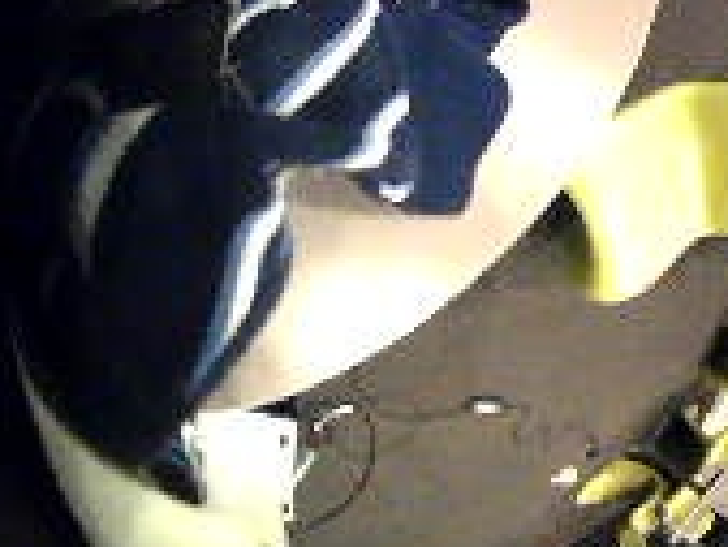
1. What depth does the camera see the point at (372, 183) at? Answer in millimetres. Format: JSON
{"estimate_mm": 178}
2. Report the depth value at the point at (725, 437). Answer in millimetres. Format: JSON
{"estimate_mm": 1344}
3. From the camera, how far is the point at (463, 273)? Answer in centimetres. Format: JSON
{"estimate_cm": 25.9}
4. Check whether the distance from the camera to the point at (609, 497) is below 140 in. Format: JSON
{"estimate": true}
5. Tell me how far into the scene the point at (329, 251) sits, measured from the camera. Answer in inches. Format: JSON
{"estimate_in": 9.7}
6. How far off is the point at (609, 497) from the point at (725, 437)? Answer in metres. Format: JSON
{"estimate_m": 1.141}
